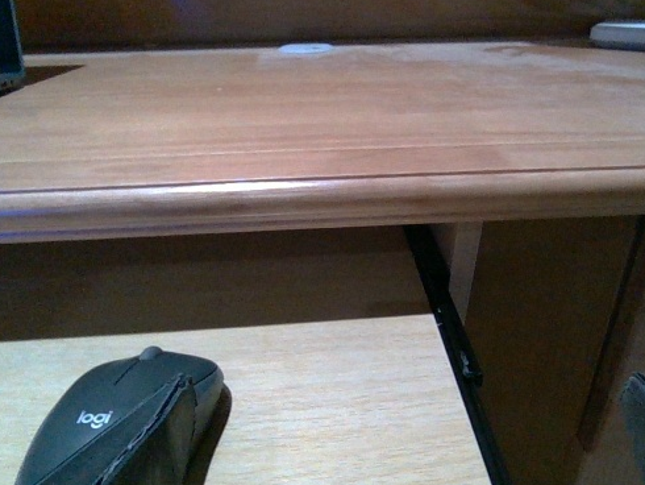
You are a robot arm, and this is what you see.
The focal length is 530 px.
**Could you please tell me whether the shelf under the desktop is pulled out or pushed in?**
Pulled out

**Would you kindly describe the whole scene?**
A wooden desk with a glossy, rounded front edge fills the upper part of the view, with a pale wooden shelf extending from beneath it on a black rail. A dark computer mouse rests on the shelf at the lower left, partly hidden by a dark gripper finger. A flat, pale round object and parts of other items are visible towards the back of the desktop.

**How far away does the mouse located at [98, 418] sit from the point where this was shot (m)? Return JSON.**
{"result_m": 0.177}

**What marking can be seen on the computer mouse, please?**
The word "logi" in pale letters

